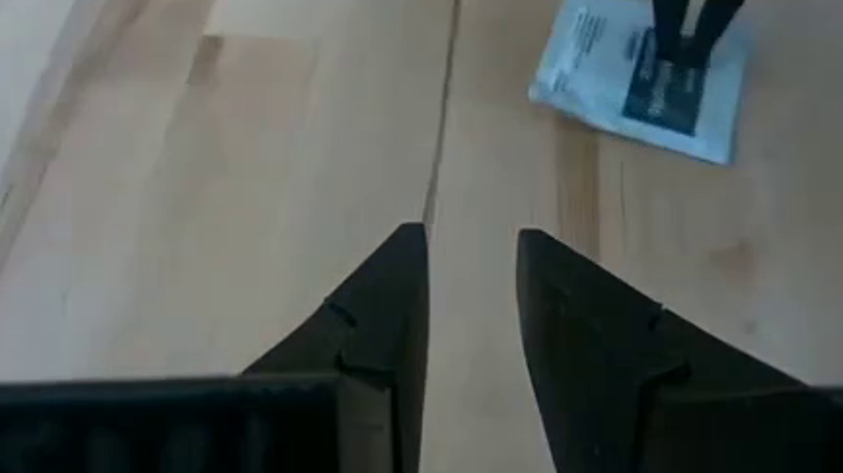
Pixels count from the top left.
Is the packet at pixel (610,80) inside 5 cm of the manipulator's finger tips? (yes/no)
no
